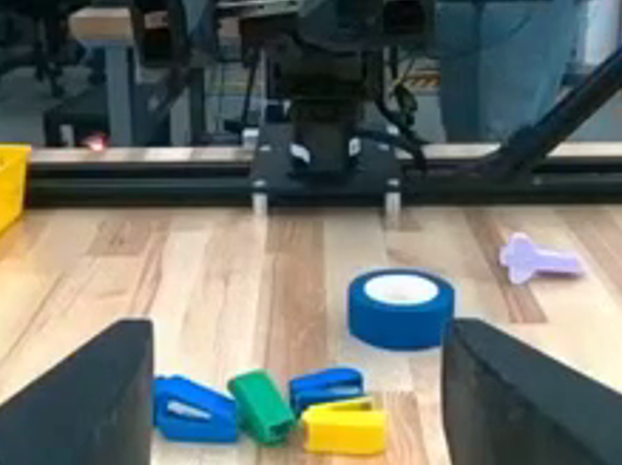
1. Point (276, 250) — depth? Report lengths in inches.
Around 26.6 inches.
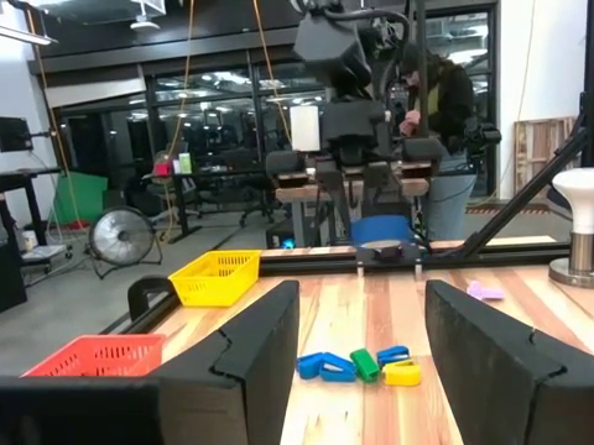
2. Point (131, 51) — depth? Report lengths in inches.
Around 190.5 inches.
